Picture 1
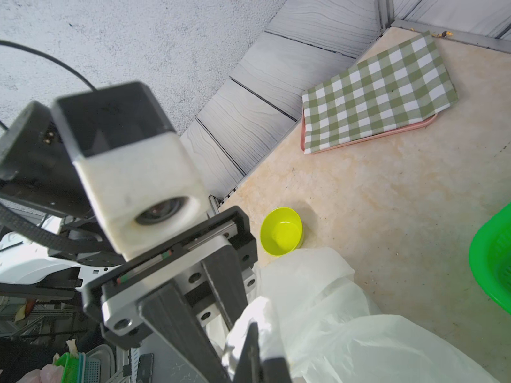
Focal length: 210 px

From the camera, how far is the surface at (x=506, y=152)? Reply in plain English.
From the viewpoint of this photo, the surface at (x=506, y=152) is 13.8 in away.
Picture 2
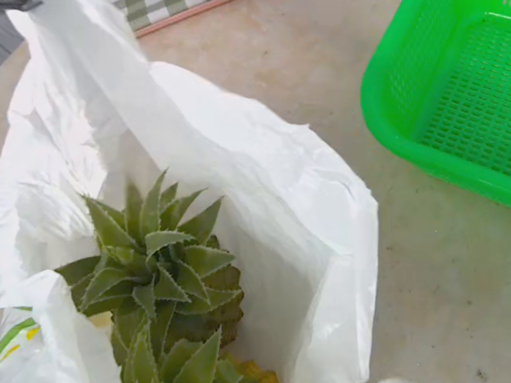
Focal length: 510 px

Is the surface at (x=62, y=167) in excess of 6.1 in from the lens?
yes
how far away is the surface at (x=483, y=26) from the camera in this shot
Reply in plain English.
The surface at (x=483, y=26) lies at roughly 19.8 in from the camera.
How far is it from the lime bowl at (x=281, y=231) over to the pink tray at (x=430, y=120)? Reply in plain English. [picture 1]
The 3D distance between the lime bowl at (x=281, y=231) and the pink tray at (x=430, y=120) comes to 15.1 in.
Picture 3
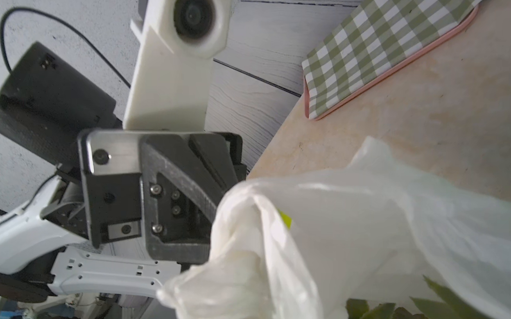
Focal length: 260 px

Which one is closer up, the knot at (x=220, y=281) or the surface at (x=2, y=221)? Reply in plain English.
Measured from the camera, the closer of the knot at (x=220, y=281) and the surface at (x=2, y=221) is the knot at (x=220, y=281).
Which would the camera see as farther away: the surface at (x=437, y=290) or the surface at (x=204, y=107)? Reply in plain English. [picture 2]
Of the surface at (x=437, y=290) and the surface at (x=204, y=107), the more remote from the camera is the surface at (x=437, y=290).
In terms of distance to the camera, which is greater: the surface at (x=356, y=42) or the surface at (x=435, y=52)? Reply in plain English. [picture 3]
Of the surface at (x=356, y=42) and the surface at (x=435, y=52), the one with the larger depth is the surface at (x=356, y=42).
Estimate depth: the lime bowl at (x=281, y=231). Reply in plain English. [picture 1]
By my estimate, the lime bowl at (x=281, y=231) is 20.9 in from the camera.
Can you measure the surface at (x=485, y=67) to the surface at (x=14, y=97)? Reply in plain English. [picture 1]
The distance from the surface at (x=485, y=67) to the surface at (x=14, y=97) is 35.6 in.
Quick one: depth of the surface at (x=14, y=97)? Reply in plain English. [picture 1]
The camera is separated from the surface at (x=14, y=97) by 16.9 in.
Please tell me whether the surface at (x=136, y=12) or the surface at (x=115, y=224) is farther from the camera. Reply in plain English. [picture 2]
Depth comparison of the surface at (x=136, y=12) and the surface at (x=115, y=224): the farther is the surface at (x=136, y=12).
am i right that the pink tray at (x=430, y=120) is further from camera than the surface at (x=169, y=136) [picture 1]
yes
